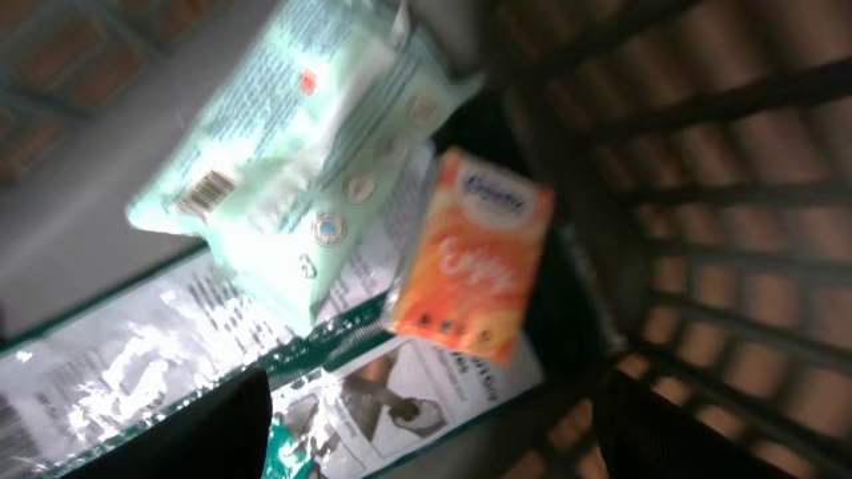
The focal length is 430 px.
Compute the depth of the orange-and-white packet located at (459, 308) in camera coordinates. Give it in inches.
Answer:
About 6.3 in from the camera.
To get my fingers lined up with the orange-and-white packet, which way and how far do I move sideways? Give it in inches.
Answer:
Best guess: 0.5 in to the right.
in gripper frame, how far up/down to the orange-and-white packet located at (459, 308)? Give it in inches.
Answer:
It's 0.8 in down in the gripper's frame.
